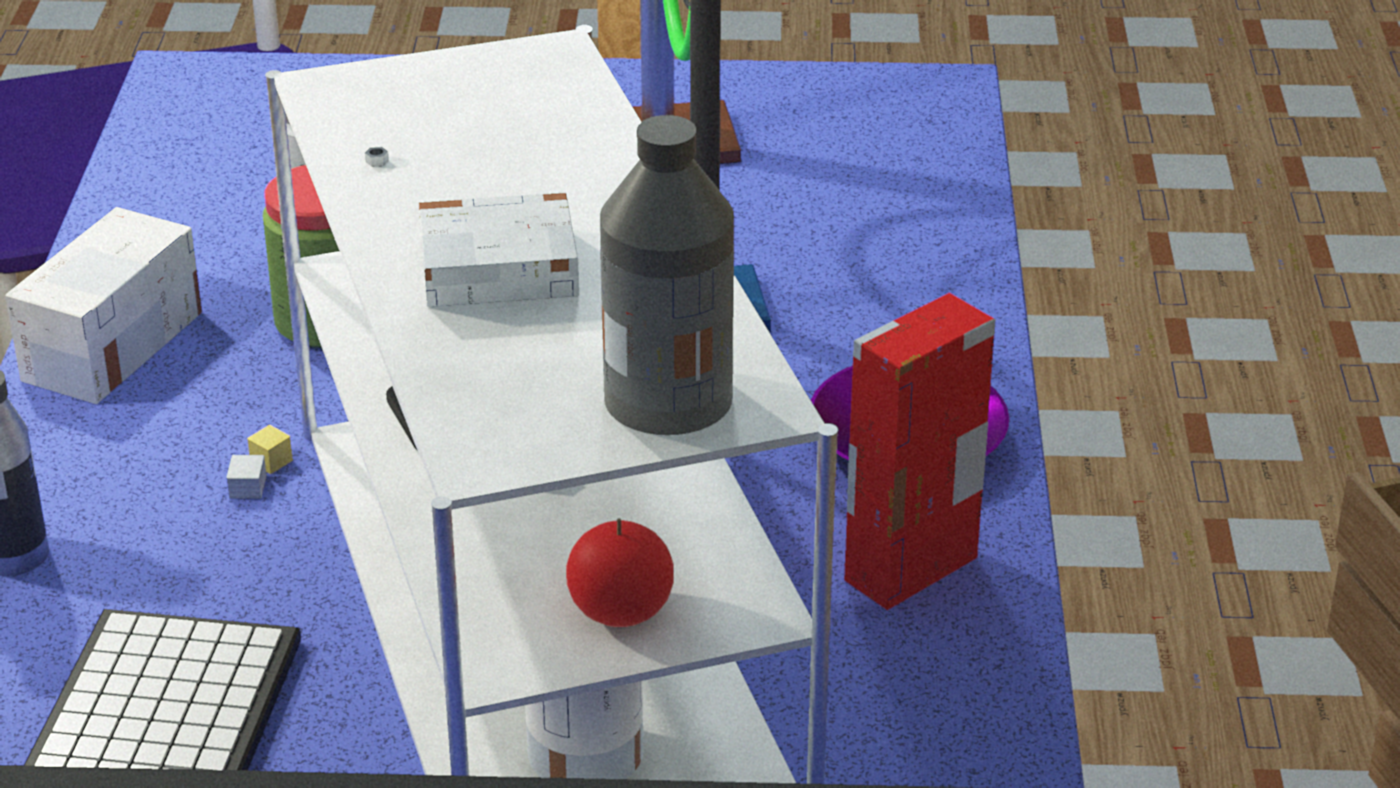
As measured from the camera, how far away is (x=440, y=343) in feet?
4.830

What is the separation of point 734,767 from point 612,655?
6.64 inches

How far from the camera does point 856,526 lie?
5.654 feet

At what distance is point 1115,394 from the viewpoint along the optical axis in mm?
3567

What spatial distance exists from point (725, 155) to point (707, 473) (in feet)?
2.085

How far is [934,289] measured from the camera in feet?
6.718

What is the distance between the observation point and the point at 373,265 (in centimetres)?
153.8

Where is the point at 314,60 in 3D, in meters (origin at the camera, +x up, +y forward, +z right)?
(0.293, 2.350, -0.338)

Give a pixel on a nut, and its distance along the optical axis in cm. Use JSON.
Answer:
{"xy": [376, 156], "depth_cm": 162.6}

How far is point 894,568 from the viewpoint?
1717 mm

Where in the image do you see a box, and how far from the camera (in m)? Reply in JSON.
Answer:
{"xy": [917, 448], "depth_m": 1.674}

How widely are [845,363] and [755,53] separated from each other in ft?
8.033

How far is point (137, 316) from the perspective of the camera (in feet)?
6.369

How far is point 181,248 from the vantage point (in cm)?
197.2

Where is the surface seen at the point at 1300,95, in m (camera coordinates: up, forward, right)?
(0.473, 4.241, 0.951)

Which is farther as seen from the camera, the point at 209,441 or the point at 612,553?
the point at 209,441

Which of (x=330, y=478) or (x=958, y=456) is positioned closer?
(x=958, y=456)

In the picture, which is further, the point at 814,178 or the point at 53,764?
the point at 814,178

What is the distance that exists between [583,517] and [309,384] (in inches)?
14.18
